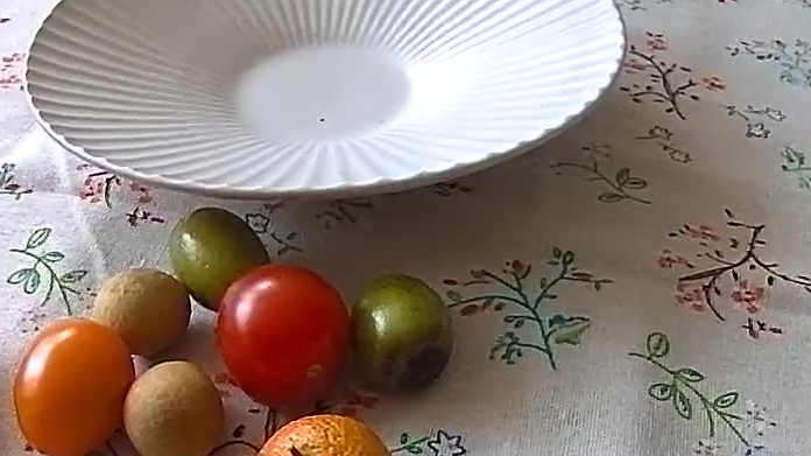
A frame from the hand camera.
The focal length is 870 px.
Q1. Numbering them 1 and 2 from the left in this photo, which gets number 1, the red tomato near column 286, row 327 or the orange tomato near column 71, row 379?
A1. the orange tomato

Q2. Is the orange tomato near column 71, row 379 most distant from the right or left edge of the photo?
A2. right

